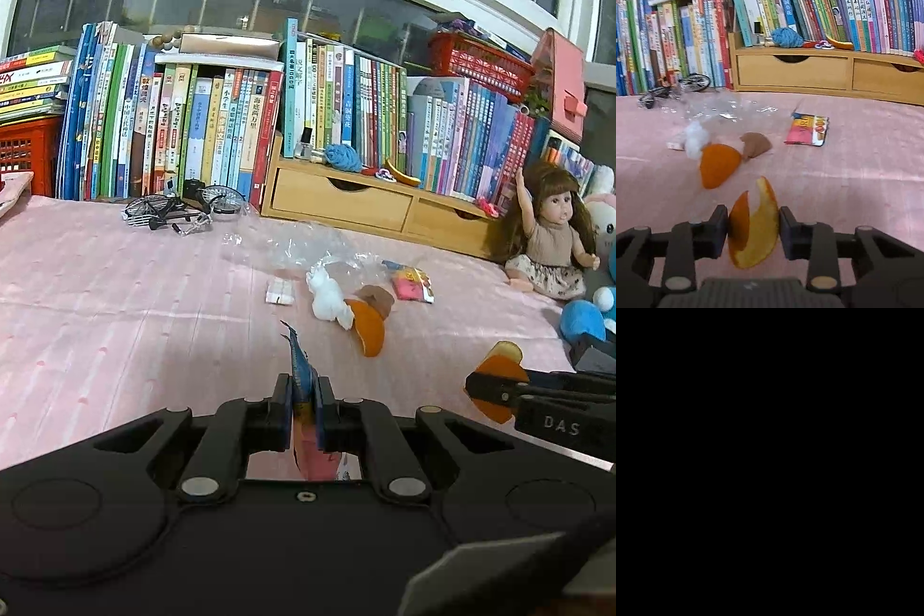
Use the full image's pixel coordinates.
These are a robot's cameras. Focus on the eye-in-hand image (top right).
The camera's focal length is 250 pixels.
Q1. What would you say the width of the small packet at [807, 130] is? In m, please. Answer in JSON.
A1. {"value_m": 0.049}

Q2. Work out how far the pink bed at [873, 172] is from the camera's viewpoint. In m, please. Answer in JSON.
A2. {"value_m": 0.256}

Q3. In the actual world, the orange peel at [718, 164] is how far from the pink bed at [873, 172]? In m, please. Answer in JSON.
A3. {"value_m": 0.172}

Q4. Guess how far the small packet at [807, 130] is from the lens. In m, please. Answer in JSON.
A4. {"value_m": 0.323}

